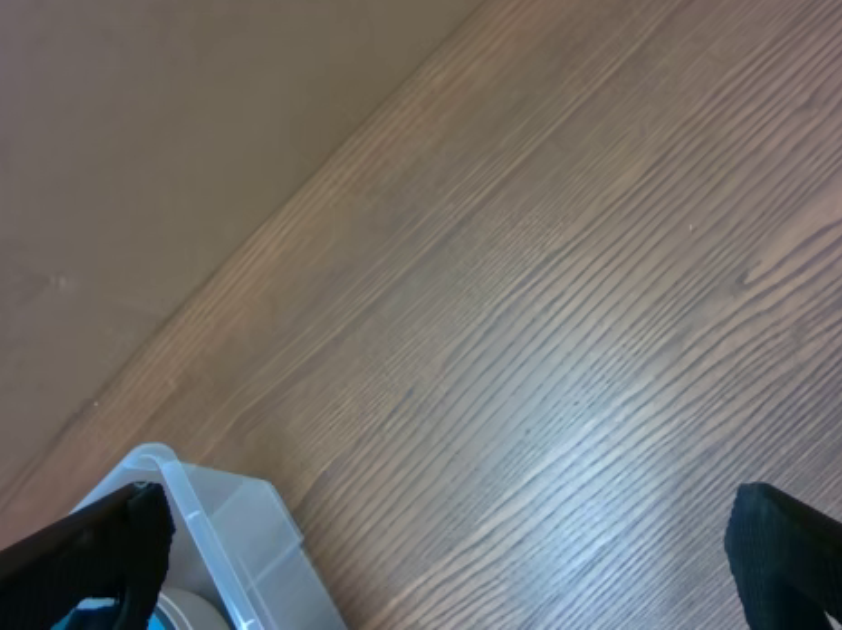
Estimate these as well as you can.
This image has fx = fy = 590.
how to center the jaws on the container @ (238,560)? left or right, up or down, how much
136 mm to the left; 246 mm down
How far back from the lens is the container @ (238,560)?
388 mm
